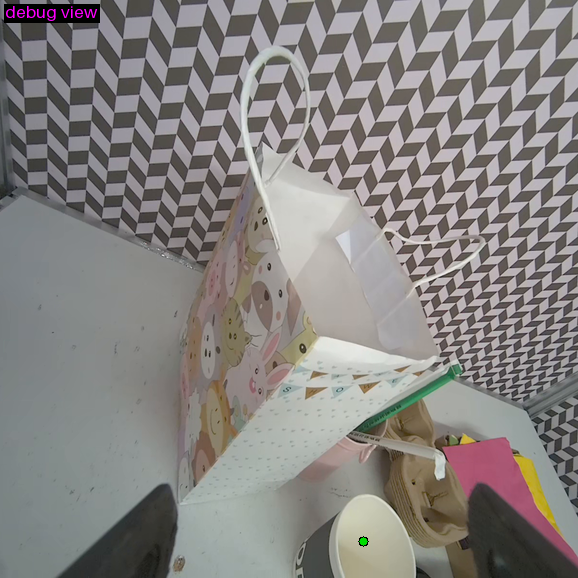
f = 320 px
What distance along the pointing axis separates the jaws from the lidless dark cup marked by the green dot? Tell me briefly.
It's 0.141 m.
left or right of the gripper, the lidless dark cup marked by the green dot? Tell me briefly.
From what I can see, right.
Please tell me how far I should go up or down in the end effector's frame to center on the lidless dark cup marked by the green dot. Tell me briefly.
Roughly 0.261 m down.
